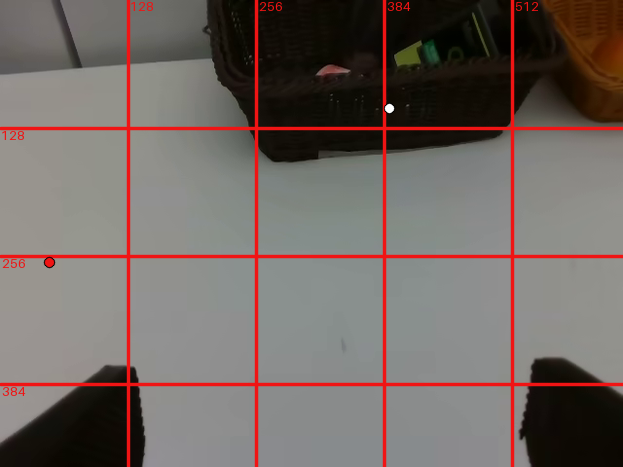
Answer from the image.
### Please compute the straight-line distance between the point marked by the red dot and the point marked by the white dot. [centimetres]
30.3

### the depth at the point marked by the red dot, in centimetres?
46.7

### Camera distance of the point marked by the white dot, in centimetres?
50.6

